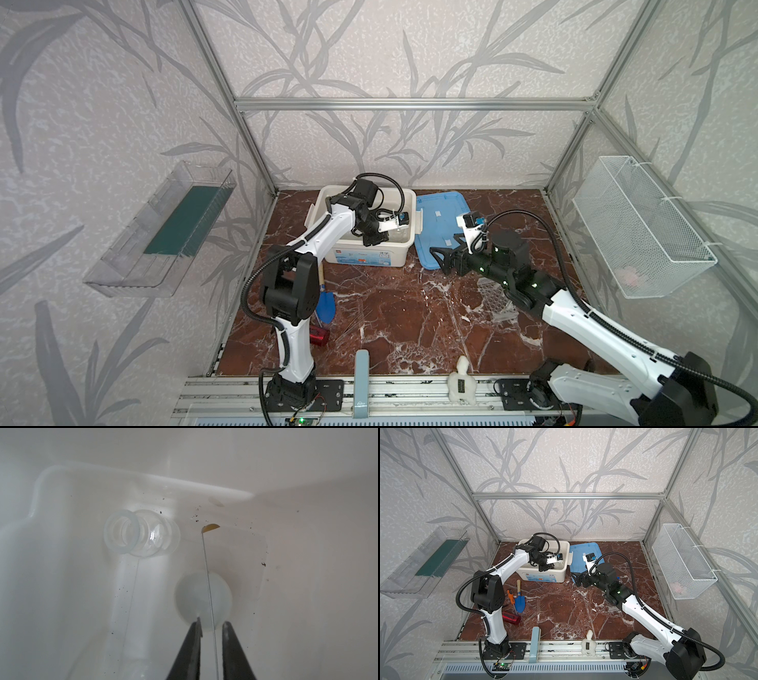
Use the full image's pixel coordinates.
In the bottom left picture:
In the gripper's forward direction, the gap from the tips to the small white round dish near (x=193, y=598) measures 7.9 cm.
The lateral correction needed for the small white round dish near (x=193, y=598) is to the left.
